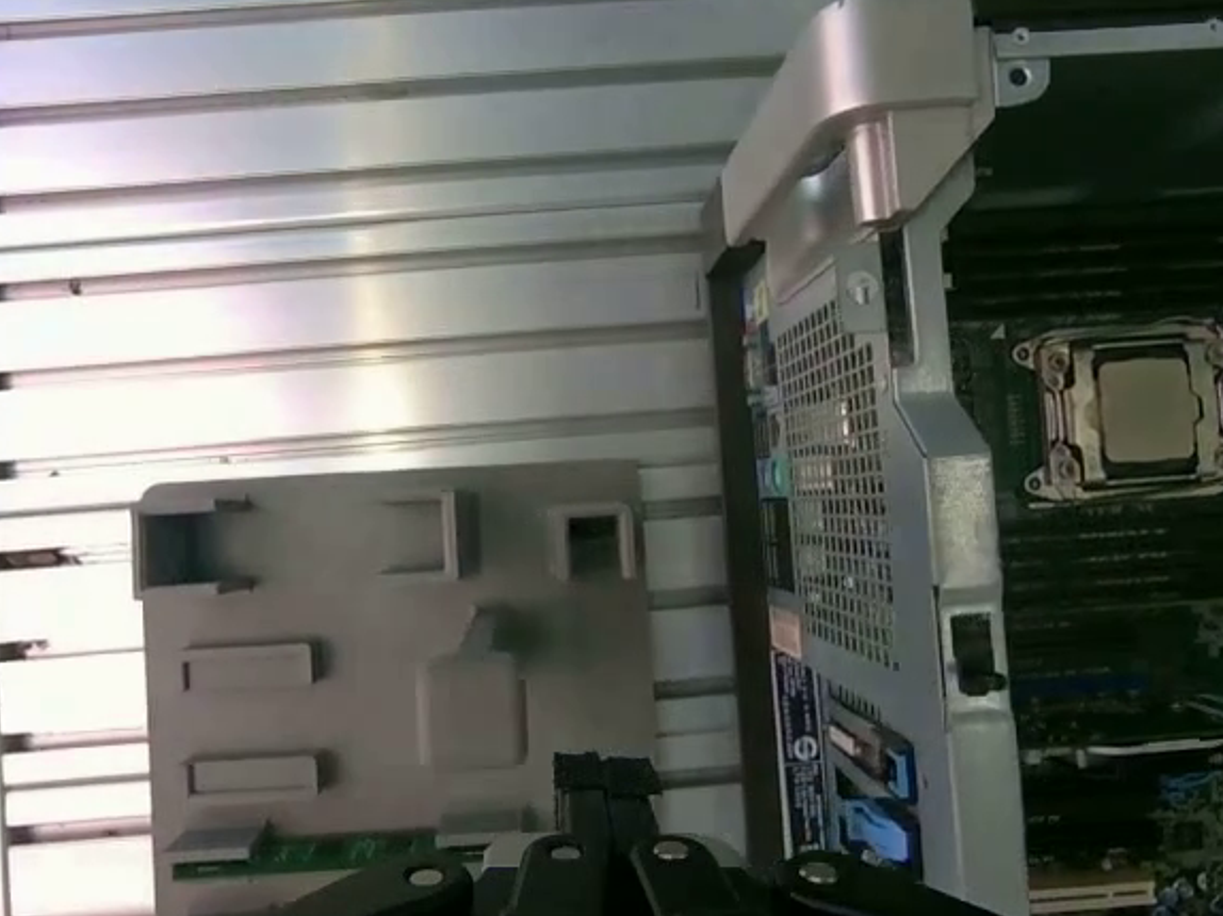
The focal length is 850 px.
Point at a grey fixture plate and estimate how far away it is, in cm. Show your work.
Position in the image: (363, 674)
Edge pixels: (148, 722), (654, 685)
Apparent size = √((654 − 148)² + (722 − 685)²) = 507 px
Actual size ≈ 21.6 cm
Depth = focal length × actual size / apparent size = 850 × 21.6 / 507 = 36.2 cm
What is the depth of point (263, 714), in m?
0.36
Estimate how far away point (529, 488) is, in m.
0.36
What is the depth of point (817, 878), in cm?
11.5
